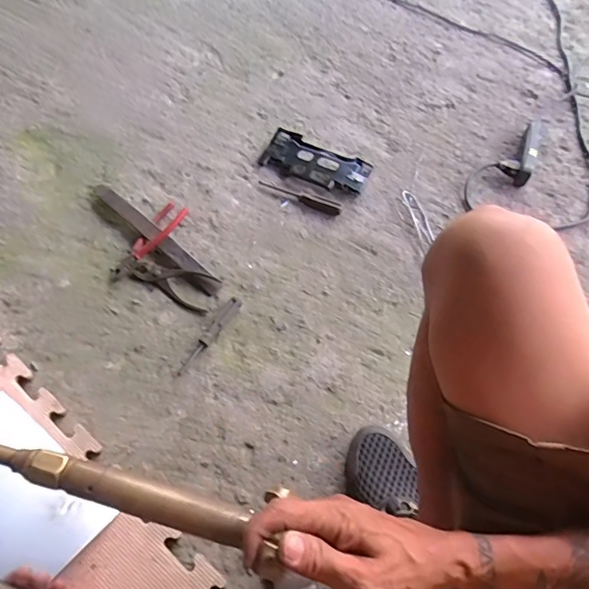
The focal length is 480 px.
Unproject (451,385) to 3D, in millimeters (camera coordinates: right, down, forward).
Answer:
(125, 73, 380)

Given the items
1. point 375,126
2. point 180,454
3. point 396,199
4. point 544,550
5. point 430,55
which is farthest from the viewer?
point 430,55

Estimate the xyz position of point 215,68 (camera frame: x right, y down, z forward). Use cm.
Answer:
(-17.7, -50.8, 107.2)

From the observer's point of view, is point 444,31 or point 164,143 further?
point 444,31

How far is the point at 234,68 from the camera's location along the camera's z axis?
1073 mm

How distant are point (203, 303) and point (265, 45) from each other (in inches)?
26.90

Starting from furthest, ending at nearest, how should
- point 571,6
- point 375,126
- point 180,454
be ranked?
point 571,6, point 375,126, point 180,454

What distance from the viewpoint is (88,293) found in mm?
787

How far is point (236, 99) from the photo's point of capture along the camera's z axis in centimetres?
103.2

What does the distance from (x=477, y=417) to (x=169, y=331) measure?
520 mm

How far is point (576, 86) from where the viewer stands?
1093 mm

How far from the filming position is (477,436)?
1.200 feet

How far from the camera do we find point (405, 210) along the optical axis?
0.89m

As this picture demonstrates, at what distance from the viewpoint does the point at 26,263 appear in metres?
0.81

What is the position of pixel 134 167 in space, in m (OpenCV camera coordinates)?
(-0.308, -0.244, 0.917)

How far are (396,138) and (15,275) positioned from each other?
758mm

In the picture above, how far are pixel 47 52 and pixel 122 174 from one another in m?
0.41

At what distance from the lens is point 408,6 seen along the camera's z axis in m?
1.21

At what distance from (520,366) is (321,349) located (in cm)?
41.2

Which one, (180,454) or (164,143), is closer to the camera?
(180,454)

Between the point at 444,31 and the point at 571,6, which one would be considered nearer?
the point at 444,31

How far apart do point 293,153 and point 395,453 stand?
0.58 m

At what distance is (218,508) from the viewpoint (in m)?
0.36
